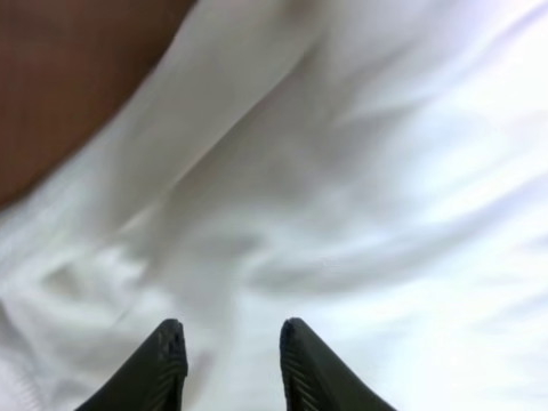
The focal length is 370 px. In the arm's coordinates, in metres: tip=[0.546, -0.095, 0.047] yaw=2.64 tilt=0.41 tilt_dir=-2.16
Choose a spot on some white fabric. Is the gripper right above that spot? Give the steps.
White fabric: at (333, 177)
Going straight down, the gripper lands at: (226, 284)
Offset right in the image ~ 0.041 m
Offset up in the image ~ 0.043 m
Image right, in the arm's axes = (cos(yaw), sin(yaw)) = (cos(2.64), sin(2.64)) = (-0.877, 0.481)
Image up, in the arm's axes = (-sin(yaw), cos(yaw)) = (-0.481, -0.877)
Move = offset right * image right + offset up * image up = 0.041 * (-0.877, 0.481) + 0.043 * (-0.481, -0.877) = (-0.057, -0.018) m
New position = tip + move = (0.546, -0.095) + (-0.057, -0.018) = (0.489, -0.113) m
Length of the move = sqrt((-0.057)**2 + (-0.018)**2) = 0.060 m
Lined up (within 0.02 m)? 0.060 >= 0.02, so no
